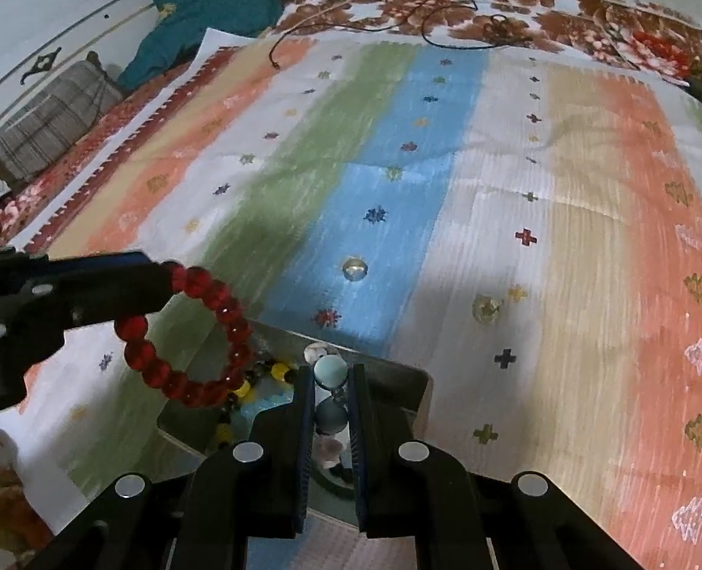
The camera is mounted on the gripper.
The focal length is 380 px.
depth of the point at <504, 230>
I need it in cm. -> 31.8 cm
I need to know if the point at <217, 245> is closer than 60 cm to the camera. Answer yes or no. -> yes
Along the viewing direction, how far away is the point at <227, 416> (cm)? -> 25.5 cm
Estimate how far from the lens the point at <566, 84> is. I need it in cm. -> 45.8 cm
